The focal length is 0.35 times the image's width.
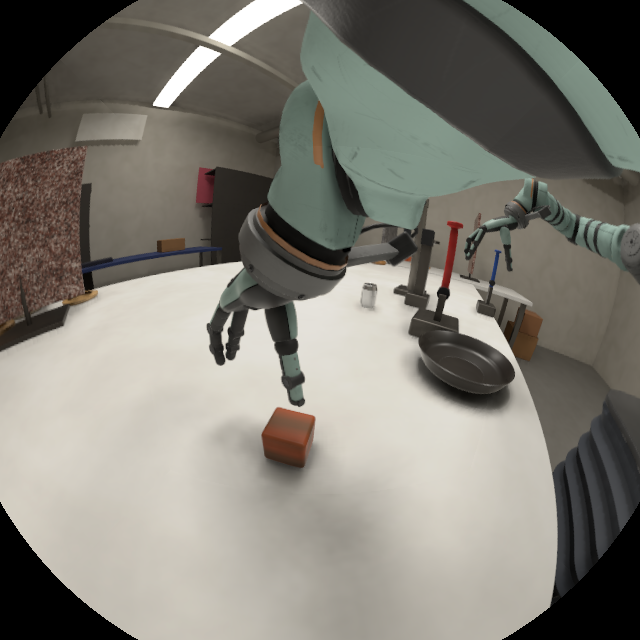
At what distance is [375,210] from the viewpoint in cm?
8.0

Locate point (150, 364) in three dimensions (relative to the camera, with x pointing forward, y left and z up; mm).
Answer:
(316, 309, -81)

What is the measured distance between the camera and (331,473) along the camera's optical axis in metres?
0.19

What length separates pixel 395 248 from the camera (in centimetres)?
15.3

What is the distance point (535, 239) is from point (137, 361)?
172.95 inches

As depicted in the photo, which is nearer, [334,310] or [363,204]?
[363,204]

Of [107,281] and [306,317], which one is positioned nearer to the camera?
[306,317]

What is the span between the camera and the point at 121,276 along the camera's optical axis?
2.58 metres

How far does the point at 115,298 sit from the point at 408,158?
1025 mm

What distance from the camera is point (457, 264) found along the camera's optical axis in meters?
3.08

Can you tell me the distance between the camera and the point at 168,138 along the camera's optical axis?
2291 millimetres

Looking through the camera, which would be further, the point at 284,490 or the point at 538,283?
the point at 538,283

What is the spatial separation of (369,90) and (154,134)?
4665mm

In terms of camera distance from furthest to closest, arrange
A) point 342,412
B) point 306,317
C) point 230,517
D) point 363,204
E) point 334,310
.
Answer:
point 334,310
point 306,317
point 342,412
point 230,517
point 363,204

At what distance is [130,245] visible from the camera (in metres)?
2.57

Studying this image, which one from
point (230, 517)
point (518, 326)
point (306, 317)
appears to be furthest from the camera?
point (518, 326)

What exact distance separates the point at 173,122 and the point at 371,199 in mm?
4839

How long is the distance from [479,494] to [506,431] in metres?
0.14

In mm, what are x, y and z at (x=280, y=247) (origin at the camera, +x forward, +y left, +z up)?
(94, 18, 32)

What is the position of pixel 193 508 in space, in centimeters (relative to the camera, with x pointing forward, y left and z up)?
(12.7, 11.6, -17.3)

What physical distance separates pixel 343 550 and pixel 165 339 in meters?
0.49

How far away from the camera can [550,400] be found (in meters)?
1.23

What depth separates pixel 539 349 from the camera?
7.620 ft
